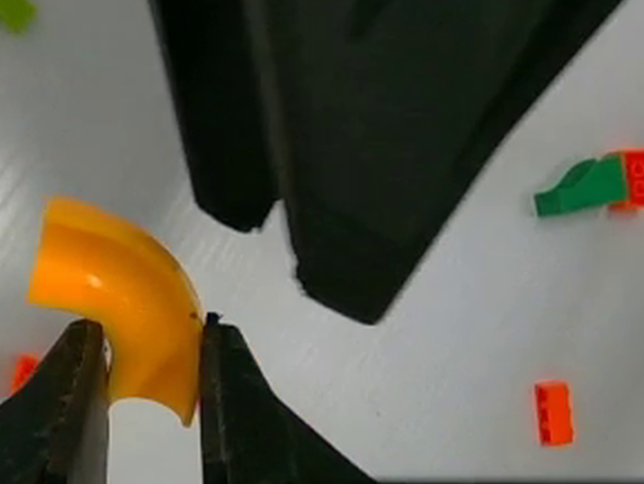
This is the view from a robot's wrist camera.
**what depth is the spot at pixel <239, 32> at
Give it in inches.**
6.2 inches

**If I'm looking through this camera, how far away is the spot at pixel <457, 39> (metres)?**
0.104 metres

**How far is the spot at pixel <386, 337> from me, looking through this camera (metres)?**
0.333 metres

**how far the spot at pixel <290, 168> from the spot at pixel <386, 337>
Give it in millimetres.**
235 millimetres

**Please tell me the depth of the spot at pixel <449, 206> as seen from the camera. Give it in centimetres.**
11.1 centimetres

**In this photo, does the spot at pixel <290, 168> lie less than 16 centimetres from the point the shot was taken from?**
yes

